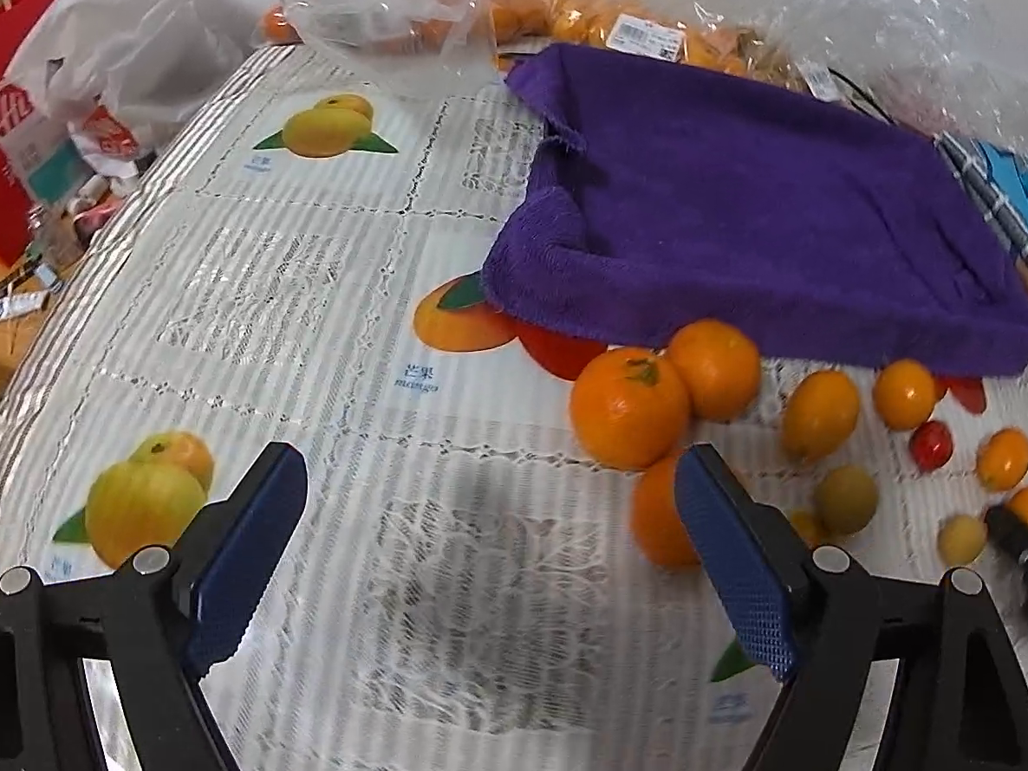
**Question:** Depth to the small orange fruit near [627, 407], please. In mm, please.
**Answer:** It's 167 millimetres away.

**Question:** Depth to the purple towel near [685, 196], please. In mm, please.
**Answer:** It's 282 millimetres away.

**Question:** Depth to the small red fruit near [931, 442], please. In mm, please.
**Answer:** It's 176 millimetres away.

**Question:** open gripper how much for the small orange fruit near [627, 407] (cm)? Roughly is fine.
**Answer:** I'd say 4 centimetres.

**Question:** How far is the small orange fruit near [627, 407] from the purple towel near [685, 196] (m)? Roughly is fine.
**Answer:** Roughly 0.16 metres.

